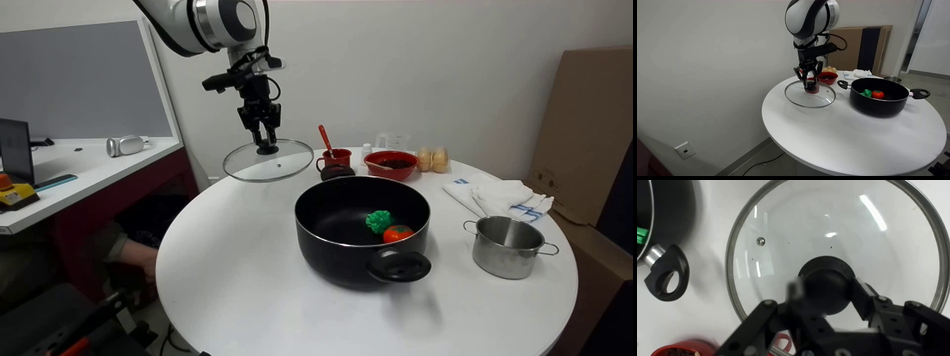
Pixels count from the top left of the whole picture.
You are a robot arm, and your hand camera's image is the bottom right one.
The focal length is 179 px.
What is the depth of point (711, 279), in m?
0.348
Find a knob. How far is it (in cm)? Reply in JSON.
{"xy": [827, 265], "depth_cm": 16.2}
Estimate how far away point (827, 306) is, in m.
0.165
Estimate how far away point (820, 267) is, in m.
0.162
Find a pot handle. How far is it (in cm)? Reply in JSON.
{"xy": [683, 275], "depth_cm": 22.7}
